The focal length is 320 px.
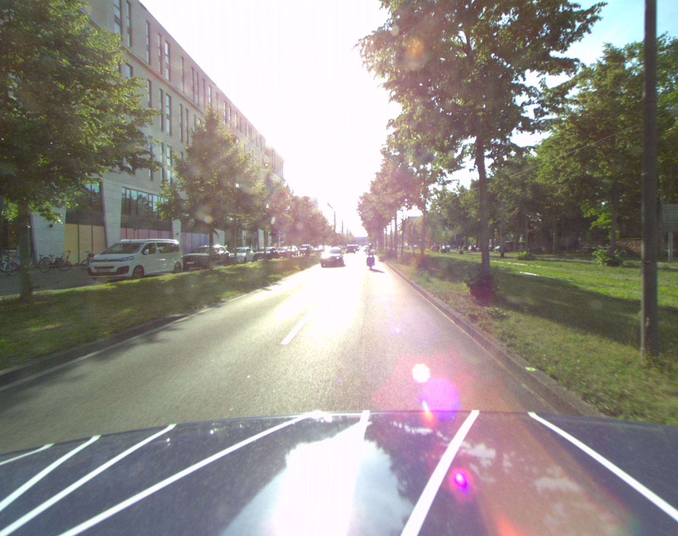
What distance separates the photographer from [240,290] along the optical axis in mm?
12940

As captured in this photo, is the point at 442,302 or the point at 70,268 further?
the point at 70,268

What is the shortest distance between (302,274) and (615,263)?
17994mm

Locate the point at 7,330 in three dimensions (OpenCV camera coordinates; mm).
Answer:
(-6521, 1212, 7128)

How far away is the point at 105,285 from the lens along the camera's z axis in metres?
15.3

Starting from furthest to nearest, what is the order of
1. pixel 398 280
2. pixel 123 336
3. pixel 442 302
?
1. pixel 398 280
2. pixel 442 302
3. pixel 123 336

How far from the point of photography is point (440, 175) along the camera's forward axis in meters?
16.3

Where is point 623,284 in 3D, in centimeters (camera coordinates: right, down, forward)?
(1042, 62, 1095)

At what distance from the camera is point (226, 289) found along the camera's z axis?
13.6m

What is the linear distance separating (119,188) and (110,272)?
1930 cm

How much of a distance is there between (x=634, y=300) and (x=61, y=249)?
106 feet

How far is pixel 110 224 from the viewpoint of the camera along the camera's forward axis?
1153 inches

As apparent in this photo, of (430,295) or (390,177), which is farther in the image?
(390,177)

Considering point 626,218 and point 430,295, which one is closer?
point 430,295

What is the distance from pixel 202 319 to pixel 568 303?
9359 millimetres

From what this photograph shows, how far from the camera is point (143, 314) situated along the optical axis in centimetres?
860

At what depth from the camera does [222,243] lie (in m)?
50.5

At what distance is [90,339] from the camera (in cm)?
632

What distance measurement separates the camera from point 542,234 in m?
70.6

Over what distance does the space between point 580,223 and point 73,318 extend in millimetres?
77584

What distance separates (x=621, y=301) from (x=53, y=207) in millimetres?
16412

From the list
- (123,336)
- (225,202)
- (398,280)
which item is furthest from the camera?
(225,202)

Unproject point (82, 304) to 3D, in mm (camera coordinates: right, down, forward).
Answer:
(-7180, 994, 9922)
